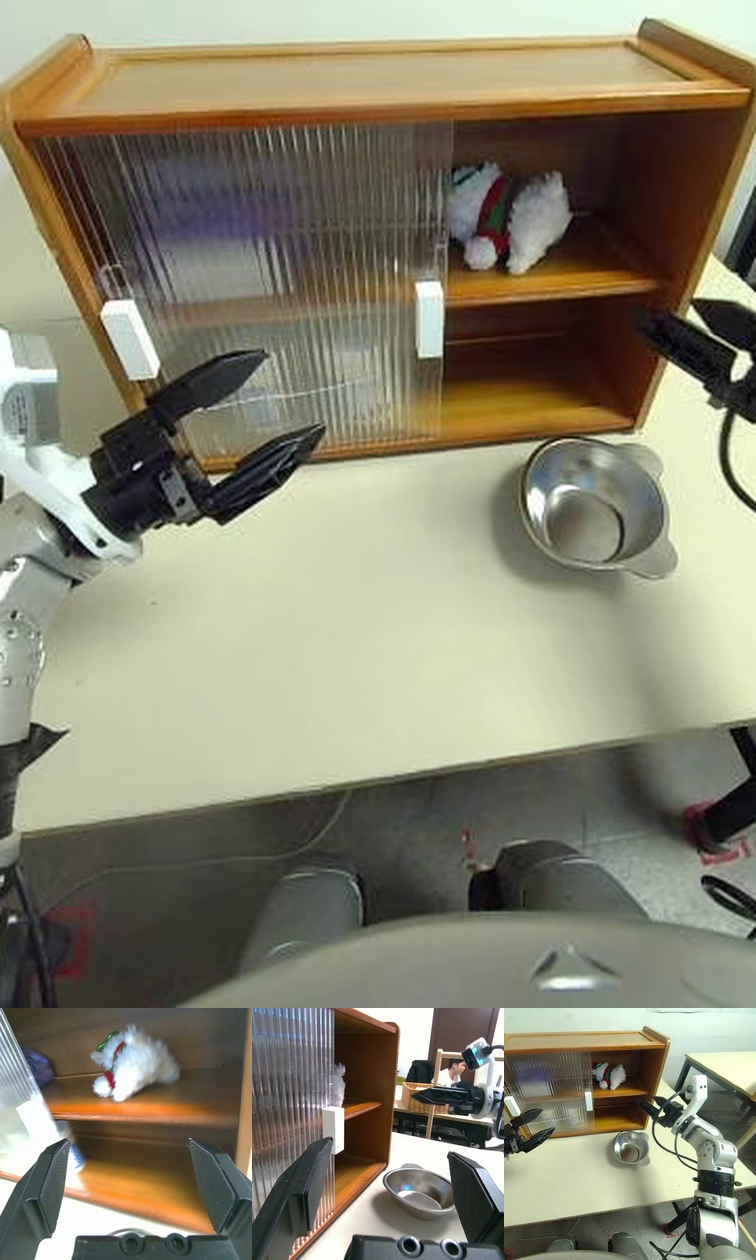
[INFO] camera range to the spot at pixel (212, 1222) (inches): 3
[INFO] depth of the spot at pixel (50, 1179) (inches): 3
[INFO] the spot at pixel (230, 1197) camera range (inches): 3
